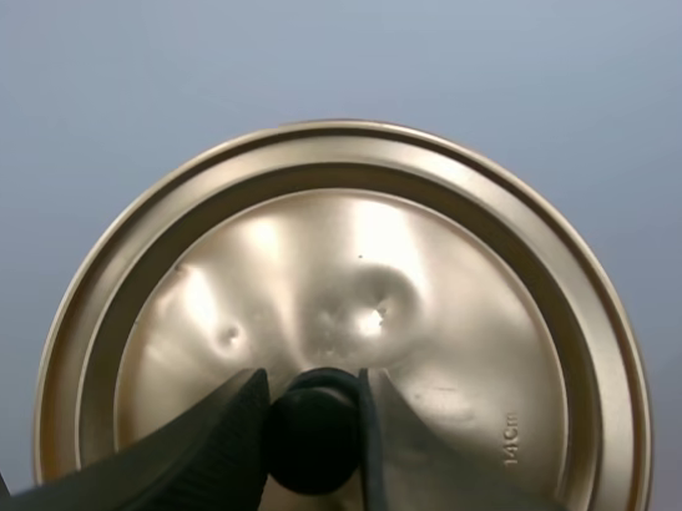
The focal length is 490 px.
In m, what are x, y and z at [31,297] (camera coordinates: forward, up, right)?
(0.465, -0.039, -0.289)

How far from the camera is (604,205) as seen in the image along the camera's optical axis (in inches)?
16.22

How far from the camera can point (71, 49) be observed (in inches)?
15.62

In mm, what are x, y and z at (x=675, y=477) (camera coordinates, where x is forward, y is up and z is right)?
(480, -234, 350)

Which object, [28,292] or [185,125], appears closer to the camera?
[185,125]

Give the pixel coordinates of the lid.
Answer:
(370,281)

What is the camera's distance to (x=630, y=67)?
384mm

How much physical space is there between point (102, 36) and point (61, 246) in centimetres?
18.4

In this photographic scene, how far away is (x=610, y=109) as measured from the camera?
1.282ft

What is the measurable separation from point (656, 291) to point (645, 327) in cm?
3.7

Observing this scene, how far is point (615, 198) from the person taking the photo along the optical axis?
41.0cm

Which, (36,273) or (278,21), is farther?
(36,273)

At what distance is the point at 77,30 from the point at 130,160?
0.342ft

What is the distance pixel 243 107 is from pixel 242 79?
0.022 metres

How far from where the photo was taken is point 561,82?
38.7 cm

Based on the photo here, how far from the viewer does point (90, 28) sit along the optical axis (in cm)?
39.2

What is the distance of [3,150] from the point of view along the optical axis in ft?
1.395
